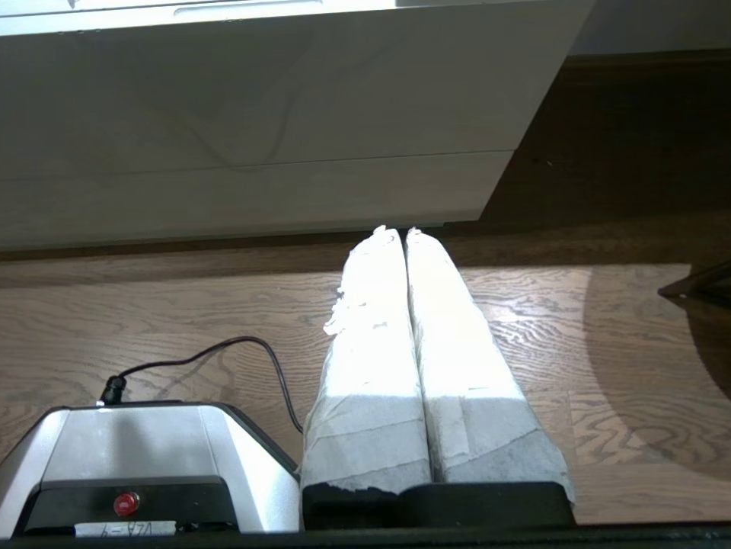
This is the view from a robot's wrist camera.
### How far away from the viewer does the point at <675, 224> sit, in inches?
37.1 inches

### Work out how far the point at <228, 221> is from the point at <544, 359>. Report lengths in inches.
23.9 inches

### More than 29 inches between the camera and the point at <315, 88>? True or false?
false

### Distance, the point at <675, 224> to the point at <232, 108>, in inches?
33.6 inches

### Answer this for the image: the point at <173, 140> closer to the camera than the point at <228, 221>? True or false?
true

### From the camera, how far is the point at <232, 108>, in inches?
20.7 inches

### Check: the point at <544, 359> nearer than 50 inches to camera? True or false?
true

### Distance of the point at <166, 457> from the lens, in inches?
24.8 inches

